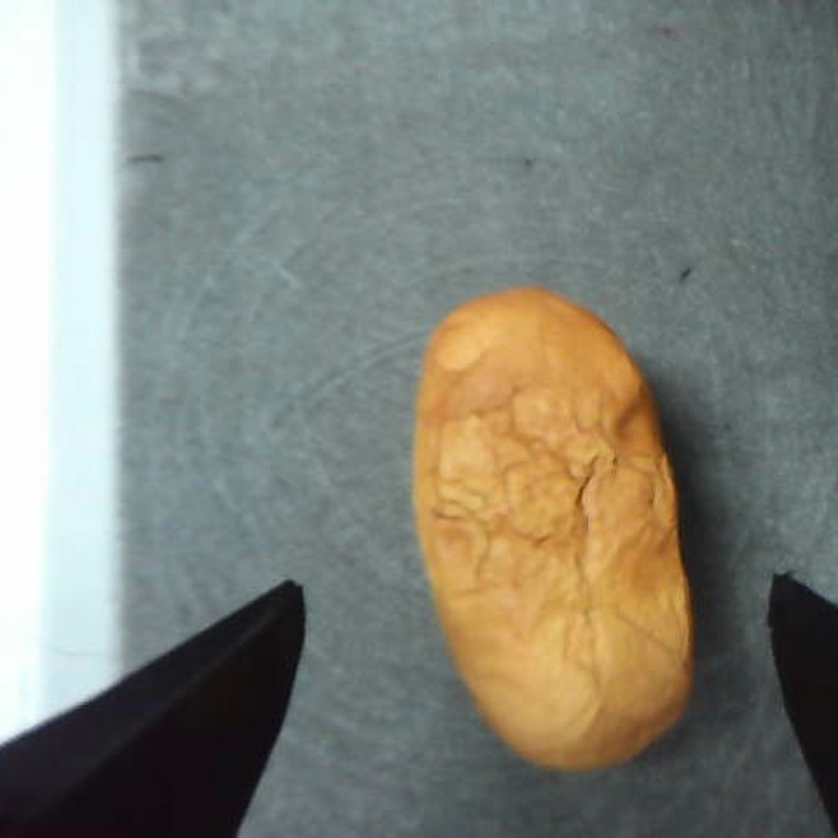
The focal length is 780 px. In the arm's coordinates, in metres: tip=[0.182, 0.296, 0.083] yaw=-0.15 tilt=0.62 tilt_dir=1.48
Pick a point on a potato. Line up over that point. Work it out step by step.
Potato: at (547, 526)
Spot straight below the gripper: (544, 607)
Gap right in the image ≈ 0.000 m
Gap up in the image ≈ 0.014 m
Image right, in the arm's axes = (cos(yaw), sin(yaw)) = (cos(-0.15), sin(-0.15)) = (0.989, -0.149)
Image up, in the arm's axes = (-sin(yaw), cos(yaw)) = (0.149, 0.989)
Move = gap right × image right + gap up × image up = 0.000 × (0.989, -0.149) + 0.014 × (0.149, 0.989) = (0.002, 0.014) m
New position = tip + move = (0.182, 0.296) + (0.002, 0.014) = (0.184, 0.310) m
Length of the move = √(0.002² + 0.014²) = 0.014 m
Already lined up (within 0.02 m)? 0.014 < 0.02, so yes
